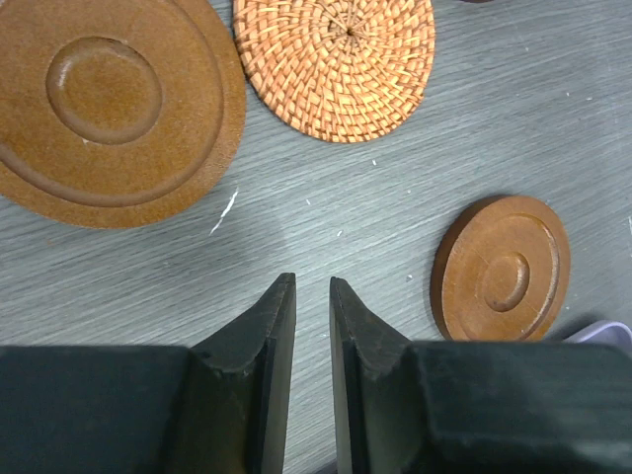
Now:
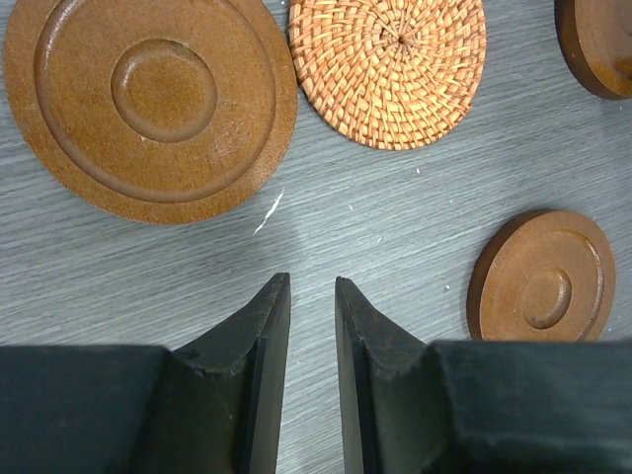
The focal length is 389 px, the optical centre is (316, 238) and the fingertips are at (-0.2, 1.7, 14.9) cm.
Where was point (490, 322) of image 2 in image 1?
[453, 308]
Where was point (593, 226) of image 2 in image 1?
[547, 209]
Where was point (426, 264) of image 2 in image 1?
[387, 254]
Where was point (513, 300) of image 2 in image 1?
[473, 285]
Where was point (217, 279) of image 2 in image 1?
[175, 282]
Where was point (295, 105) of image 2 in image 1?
[244, 101]
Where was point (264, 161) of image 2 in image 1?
[215, 159]
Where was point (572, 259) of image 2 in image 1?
[529, 243]
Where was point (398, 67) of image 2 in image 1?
[348, 59]
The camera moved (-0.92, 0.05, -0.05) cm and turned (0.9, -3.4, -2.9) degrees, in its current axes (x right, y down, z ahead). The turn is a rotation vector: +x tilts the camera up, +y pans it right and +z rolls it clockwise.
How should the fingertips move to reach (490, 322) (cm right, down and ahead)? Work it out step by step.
Match in image 1: (453, 308)
Lens distortion: small, but the point shifts too little to triangulate reliably
Depth ~ 22.8 cm
Right of the camera = (x - centre x) * depth / focal length = (490 - 316) * 22.8 / 389 = 10.2 cm
Down from the camera = (y - centre y) * depth / focal length = (322 - 238) * 22.8 / 389 = 4.9 cm
Offset = (right, down, depth) - fingertips = (10.2, 4.9, 22.8) - (-0.2, 1.7, 14.9) = (10.4, 3.2, 7.9) cm
If I closed now, would that point be between the fingertips? no
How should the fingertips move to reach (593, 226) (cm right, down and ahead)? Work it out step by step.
Match in image 1: (547, 209)
Lens distortion: small, but the point shifts too little to triangulate reliably
Depth ~ 23.9 cm
Right of the camera ~ 17.3 cm
Down from the camera ~ -0.7 cm
Offset = (right, down, depth) - fingertips = (17.3, -0.7, 23.9) - (-0.2, 1.7, 14.9) = (17.5, -2.4, 9.0) cm
If I closed now, would that point be between the fingertips? no
